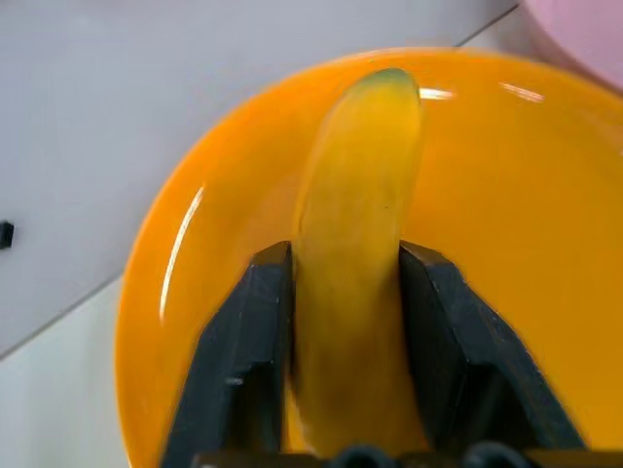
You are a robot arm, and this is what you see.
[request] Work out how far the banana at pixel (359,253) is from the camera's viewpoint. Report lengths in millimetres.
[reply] 85 millimetres
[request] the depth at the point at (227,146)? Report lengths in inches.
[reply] 6.3 inches
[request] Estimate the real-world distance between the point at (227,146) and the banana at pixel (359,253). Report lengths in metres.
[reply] 0.096 metres
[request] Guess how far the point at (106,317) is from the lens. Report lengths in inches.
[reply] 6.4 inches
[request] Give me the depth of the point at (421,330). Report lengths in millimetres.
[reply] 75 millimetres
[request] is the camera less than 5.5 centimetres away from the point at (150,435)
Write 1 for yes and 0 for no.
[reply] 0
